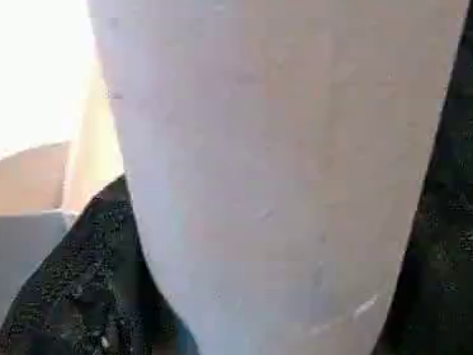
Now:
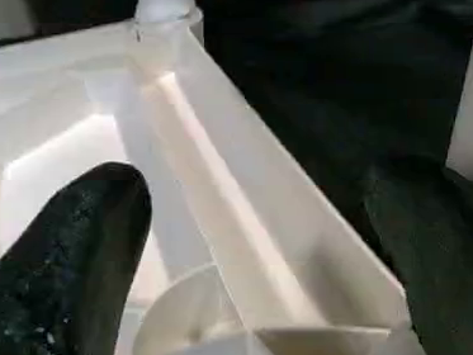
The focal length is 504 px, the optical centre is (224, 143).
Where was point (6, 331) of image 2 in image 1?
on the gripper
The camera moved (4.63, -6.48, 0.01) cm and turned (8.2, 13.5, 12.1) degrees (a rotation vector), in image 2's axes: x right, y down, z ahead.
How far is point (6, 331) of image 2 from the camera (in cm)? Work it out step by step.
Same point in image 1: it moves with the camera, so can't triangulate
Depth by eye ≈ 6.5 cm
